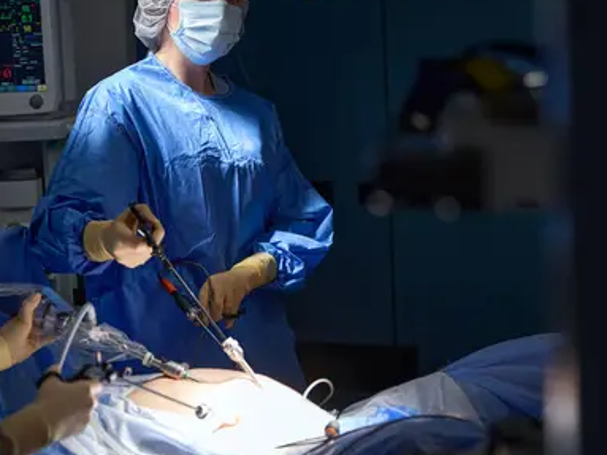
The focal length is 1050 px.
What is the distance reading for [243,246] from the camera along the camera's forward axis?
3040 mm

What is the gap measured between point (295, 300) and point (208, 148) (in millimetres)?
1257

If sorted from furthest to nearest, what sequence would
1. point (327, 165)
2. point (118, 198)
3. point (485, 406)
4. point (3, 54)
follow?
point (327, 165) > point (3, 54) > point (118, 198) > point (485, 406)

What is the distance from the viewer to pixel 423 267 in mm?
3868

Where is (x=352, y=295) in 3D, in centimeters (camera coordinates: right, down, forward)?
(18, 26, 396)

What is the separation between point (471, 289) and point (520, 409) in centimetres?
155

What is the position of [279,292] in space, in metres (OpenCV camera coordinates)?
(-0.07, 0.19, 3.06)

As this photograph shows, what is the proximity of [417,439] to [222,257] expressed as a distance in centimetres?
114

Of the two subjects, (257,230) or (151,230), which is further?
(257,230)

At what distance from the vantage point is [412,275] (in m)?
3.88

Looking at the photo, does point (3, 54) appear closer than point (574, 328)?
No

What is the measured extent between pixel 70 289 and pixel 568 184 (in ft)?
8.98

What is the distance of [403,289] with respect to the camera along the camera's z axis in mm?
3902

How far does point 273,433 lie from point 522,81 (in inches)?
58.1

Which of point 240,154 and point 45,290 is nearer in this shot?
point 45,290

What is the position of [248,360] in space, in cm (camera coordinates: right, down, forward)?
(-16, 37, 295)

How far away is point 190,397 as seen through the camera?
244 centimetres

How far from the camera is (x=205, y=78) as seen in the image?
3093 mm

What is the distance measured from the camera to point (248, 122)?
9.97ft

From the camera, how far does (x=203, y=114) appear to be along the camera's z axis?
295 cm

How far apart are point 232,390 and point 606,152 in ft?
5.57

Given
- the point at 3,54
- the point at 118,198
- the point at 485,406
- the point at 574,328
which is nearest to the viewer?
the point at 574,328

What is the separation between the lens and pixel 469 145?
994 mm
